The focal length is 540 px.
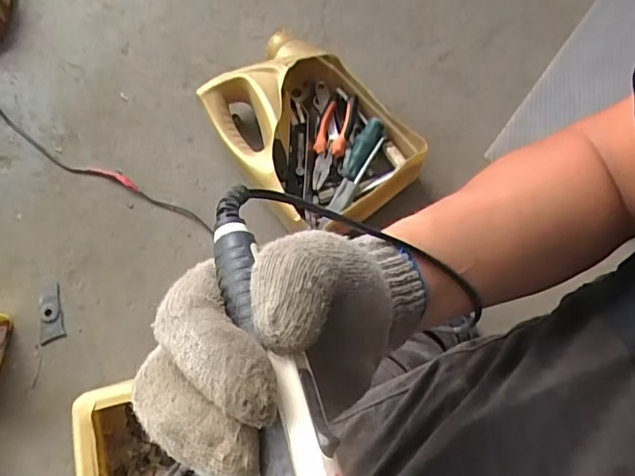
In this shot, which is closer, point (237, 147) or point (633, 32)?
point (237, 147)

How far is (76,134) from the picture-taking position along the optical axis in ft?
2.673

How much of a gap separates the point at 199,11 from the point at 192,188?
323mm

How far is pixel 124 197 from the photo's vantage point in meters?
0.784

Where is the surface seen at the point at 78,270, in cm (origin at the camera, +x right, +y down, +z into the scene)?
(-34.0, 4.7, 75.3)

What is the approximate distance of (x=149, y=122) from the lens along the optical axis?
0.827 meters

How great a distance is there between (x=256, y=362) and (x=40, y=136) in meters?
0.787

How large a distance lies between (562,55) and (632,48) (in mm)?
121

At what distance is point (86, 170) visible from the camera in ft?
2.613

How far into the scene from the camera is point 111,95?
833mm

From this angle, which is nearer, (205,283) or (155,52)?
(205,283)

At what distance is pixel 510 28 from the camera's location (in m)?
0.919

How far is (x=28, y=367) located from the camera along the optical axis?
0.711 meters

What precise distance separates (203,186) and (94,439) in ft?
1.227

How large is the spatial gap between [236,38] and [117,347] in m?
0.503

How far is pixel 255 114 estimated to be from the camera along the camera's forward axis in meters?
0.799

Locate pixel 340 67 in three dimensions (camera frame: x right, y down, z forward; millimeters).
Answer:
(35, -264, 828)

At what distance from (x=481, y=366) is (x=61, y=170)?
690mm

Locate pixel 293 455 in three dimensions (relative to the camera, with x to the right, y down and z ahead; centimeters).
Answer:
(-0.8, 7.0, 17.2)

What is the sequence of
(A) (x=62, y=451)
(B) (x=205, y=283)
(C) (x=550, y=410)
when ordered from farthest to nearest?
1. (A) (x=62, y=451)
2. (C) (x=550, y=410)
3. (B) (x=205, y=283)

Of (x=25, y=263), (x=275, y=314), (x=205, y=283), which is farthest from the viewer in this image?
(x=25, y=263)

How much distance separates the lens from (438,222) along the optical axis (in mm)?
300

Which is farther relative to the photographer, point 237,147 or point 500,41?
point 500,41
